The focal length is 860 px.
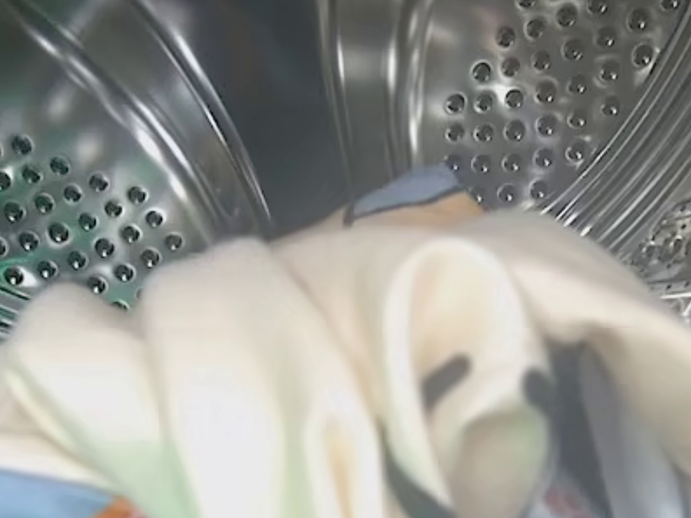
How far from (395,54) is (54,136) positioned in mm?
166

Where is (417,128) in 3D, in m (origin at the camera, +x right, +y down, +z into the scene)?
(0.034, -0.062, 0.432)

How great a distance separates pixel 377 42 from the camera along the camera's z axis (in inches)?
15.77

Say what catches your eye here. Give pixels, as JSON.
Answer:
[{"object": "clothes", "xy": [243, 466]}]

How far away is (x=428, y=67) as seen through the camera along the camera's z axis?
419mm

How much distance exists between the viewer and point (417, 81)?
1.371ft

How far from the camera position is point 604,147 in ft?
1.482

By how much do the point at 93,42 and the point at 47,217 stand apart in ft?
0.323

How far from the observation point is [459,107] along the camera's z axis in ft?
1.437

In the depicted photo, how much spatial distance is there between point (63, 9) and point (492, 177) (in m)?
0.218

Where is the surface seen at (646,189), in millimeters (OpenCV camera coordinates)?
(153, -35, 446)

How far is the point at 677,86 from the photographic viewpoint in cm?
43.6

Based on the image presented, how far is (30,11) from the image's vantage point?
0.392 m

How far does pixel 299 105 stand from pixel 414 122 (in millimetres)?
58

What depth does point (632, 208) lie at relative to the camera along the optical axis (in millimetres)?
448
